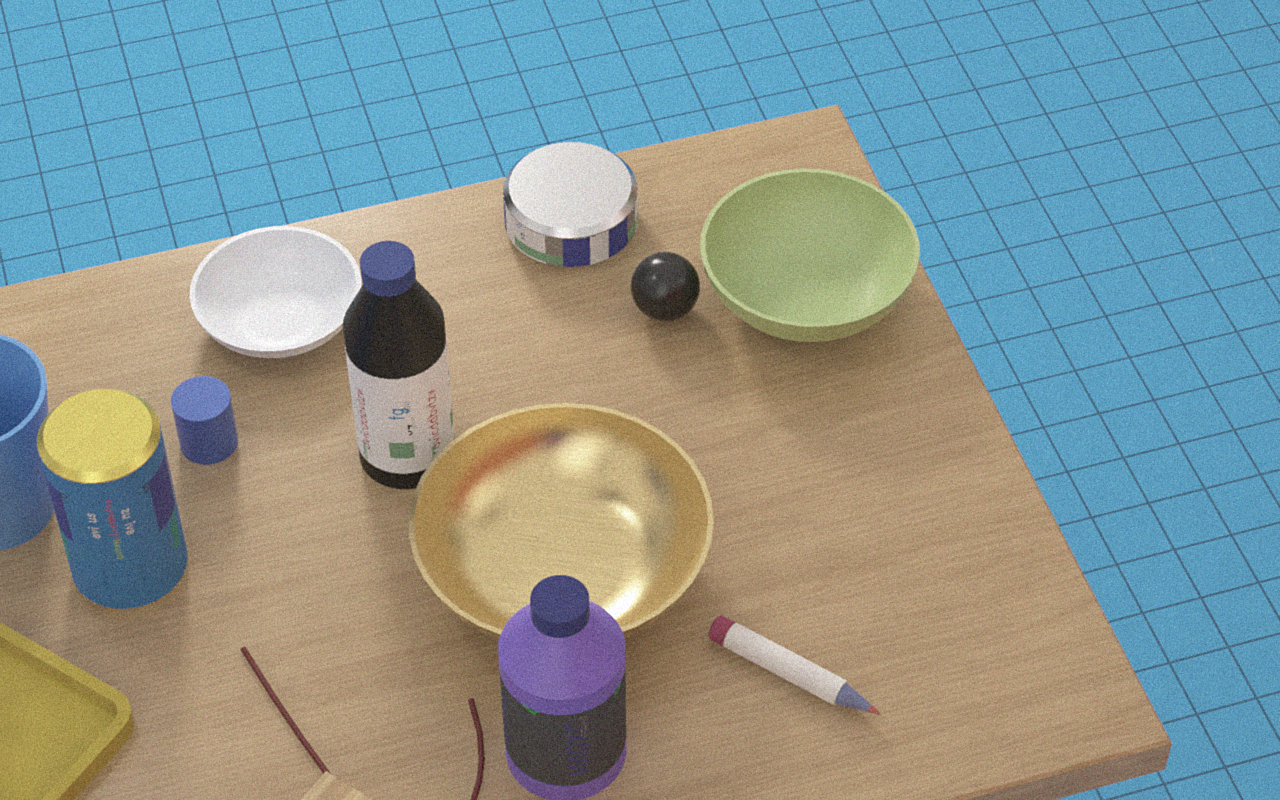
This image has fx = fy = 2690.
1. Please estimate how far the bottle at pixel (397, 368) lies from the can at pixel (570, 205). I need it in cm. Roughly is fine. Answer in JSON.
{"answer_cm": 23}
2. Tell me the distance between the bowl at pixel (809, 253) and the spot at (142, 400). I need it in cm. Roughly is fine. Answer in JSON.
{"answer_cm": 45}
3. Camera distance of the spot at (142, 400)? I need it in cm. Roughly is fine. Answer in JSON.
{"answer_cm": 146}
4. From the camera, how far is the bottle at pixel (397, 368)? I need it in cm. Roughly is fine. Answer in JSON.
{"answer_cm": 149}
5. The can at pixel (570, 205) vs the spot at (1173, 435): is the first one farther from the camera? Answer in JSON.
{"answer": false}
